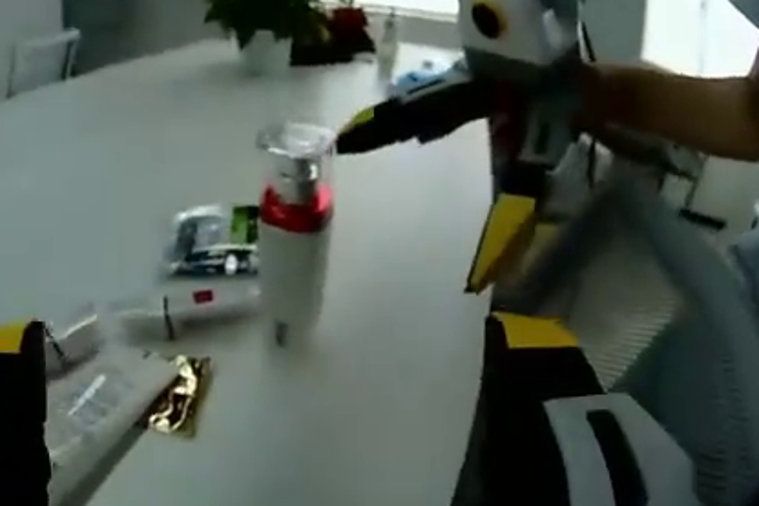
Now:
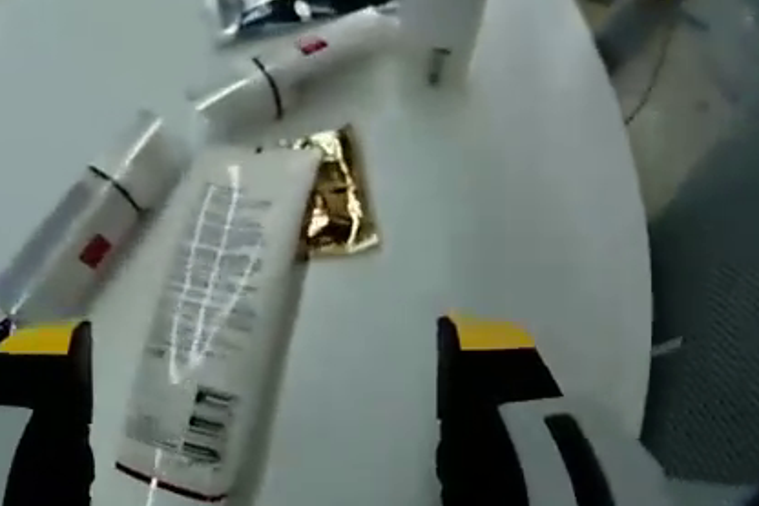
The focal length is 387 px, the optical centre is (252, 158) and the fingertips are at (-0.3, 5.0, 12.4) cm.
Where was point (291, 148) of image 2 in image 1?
[165, 360]
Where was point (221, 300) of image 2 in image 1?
[80, 425]
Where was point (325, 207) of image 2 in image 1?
[170, 403]
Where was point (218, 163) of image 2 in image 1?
[115, 354]
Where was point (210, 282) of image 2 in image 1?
[79, 413]
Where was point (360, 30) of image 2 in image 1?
[243, 294]
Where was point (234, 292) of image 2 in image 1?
[89, 424]
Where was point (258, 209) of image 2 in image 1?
[125, 387]
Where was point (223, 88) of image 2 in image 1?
[132, 308]
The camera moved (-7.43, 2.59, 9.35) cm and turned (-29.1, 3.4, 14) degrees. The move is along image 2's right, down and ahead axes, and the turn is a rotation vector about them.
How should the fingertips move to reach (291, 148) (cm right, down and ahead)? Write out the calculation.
Same point in image 1: (165, 360)
Lens distortion: large, but it has little effect on this depth
Without the rotation = (165, 360) rotated by (29.1, -3.4, -14) degrees = (176, 166)
Disparity in x = 176 - 291 = -115 px
Pixels from centre = 176 - 252 = -76 px
Depth = (focal length * move right - pixels from centre * move ahead) / disparity = (387 * (-7.43) - (-76) * 9.35) / (-115) = (-2875.41 - (-710.6)) / (-115) = -2164.81 / (-115) = 18.8 cm
Right of the camera = (x - centre x) * depth / focal length = (291 - 252) * 18.8 / 387 = 1.9 cm
Down from the camera = (y - centre y) * depth / focal length = (148 - 158) * 18.8 / 387 = -0.5 cm
Offset = (right, down, depth) - fingertips = (1.9, -0.5, 18.8) - (-0.3, 5.0, 12.4) = (2.2, -5.5, 6.4) cm
Between the fingers? no
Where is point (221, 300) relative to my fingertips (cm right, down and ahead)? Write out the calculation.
Same point in image 1: (80, 425)
Lens distortion: too large to triangulate
Depth: about 13.4 cm
Right of the camera: about -1.1 cm
Down from the camera: about 5.2 cm
Offset = (right, down, depth) - fingertips = (-1.1, 5.2, 13.4) - (-0.3, 5.0, 12.4) = (-0.8, 0.2, 1.0) cm
Between the fingers? maybe
